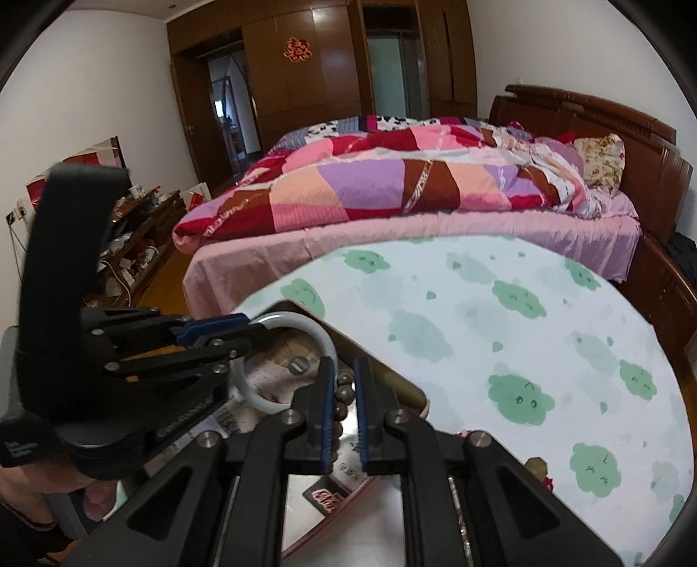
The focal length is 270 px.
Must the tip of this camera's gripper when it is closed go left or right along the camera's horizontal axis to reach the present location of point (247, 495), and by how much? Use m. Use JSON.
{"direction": "left", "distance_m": 0.021}

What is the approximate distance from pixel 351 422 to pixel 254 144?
16.623 ft

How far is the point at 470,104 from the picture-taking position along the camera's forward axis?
2327 millimetres

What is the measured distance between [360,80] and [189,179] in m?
2.299

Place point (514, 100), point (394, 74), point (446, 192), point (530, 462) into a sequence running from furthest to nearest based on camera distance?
1. point (394, 74)
2. point (514, 100)
3. point (446, 192)
4. point (530, 462)

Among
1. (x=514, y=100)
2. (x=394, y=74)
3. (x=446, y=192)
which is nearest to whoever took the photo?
(x=446, y=192)

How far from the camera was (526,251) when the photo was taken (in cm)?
30.1

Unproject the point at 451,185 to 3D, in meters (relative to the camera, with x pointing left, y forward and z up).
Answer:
(-0.341, 0.715, 0.343)

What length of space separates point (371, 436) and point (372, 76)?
3.070 meters

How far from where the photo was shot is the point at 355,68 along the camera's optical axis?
2.140 meters

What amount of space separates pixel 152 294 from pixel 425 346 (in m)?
1.786

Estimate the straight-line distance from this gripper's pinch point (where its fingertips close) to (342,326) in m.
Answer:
0.130

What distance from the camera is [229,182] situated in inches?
130.80

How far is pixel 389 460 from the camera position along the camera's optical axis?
6.1 centimetres

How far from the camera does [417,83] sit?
2377 millimetres

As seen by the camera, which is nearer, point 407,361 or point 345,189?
point 407,361

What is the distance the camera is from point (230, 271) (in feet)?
2.464

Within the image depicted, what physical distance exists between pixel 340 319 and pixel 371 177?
590 mm

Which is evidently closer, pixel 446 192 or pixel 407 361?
pixel 407 361

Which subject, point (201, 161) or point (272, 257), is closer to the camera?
point (272, 257)

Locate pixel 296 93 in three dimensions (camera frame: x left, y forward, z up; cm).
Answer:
(49.4, 231.6, 228.5)

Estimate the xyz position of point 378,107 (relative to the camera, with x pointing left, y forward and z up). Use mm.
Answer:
(-532, 3001, 2646)

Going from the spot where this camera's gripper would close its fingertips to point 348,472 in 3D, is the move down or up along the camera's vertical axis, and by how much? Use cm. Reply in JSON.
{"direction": "down", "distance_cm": 8.2}

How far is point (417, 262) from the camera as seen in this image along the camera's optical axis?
31.5 cm

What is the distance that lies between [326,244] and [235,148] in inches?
161.88

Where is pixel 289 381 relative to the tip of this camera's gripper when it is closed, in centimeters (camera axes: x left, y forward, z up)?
(4.4, 8.6, -3.4)

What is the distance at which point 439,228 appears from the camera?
2.320ft
